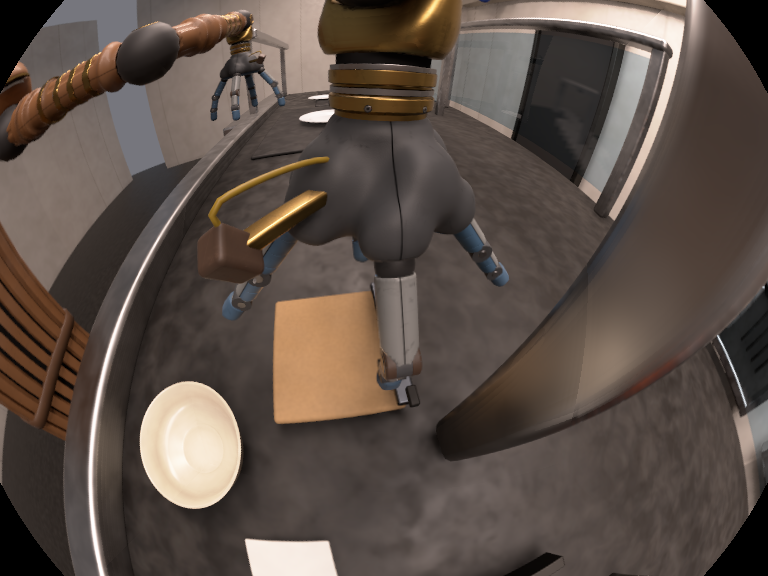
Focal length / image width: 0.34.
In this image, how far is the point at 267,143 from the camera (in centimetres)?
78.1

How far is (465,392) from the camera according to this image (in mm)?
281

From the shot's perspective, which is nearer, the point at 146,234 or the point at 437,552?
the point at 437,552

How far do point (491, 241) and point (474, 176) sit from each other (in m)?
0.315

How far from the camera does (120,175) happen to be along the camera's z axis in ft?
8.744

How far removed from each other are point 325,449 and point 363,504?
0.072 m

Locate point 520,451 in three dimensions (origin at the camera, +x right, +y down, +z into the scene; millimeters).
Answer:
(158, 190, 230)

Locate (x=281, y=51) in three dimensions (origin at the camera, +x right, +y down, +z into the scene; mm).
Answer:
(-942, -2174, 1542)

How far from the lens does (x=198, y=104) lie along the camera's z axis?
2590 millimetres

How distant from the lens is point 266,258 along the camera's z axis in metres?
0.179

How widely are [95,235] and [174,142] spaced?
2.029 metres

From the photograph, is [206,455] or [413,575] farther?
[206,455]

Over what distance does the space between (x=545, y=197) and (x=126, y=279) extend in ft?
3.380

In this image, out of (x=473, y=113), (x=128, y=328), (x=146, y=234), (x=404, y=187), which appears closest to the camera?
(x=404, y=187)

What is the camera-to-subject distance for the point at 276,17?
77.00 inches

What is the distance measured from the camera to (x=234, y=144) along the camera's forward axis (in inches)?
28.26

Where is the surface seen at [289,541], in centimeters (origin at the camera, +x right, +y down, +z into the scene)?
(-9.3, 24.9, 15.5)

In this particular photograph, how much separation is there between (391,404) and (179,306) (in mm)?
362

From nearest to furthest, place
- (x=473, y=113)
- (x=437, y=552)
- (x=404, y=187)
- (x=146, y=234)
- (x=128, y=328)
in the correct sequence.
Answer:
(x=404, y=187) → (x=437, y=552) → (x=128, y=328) → (x=146, y=234) → (x=473, y=113)

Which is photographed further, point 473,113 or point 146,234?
point 473,113

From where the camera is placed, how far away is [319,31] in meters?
0.086

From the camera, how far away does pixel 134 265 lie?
0.993 feet

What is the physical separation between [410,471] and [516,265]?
38.1cm
